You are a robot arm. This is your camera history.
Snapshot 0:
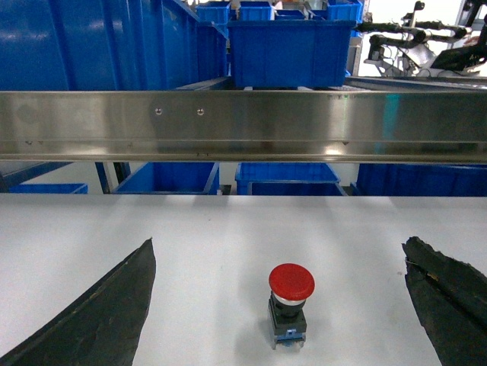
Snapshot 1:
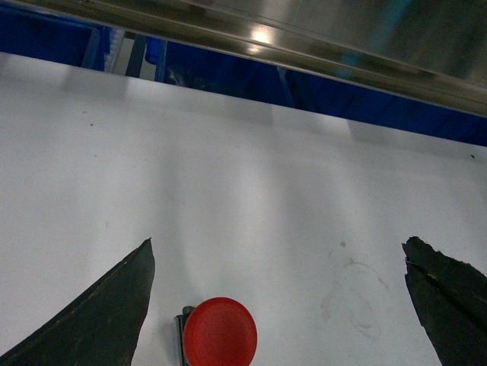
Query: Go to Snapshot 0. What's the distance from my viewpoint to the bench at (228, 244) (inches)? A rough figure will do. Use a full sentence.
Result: The distance from the camera to the bench at (228, 244) is 16 inches.
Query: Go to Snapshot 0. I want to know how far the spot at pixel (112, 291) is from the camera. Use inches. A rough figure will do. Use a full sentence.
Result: The camera sees the spot at pixel (112, 291) at a depth of 3 inches.
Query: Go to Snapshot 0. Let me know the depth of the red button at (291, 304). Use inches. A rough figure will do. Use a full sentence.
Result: The red button at (291, 304) has a depth from the camera of 10 inches.
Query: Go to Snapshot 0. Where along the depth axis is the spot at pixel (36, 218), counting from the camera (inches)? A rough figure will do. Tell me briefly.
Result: The spot at pixel (36, 218) sits 18 inches from the camera.
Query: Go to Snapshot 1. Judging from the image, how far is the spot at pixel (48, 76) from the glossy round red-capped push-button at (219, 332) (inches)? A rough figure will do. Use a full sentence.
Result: distance from the spot at pixel (48, 76) to the glossy round red-capped push-button at (219, 332) is roughly 11 inches
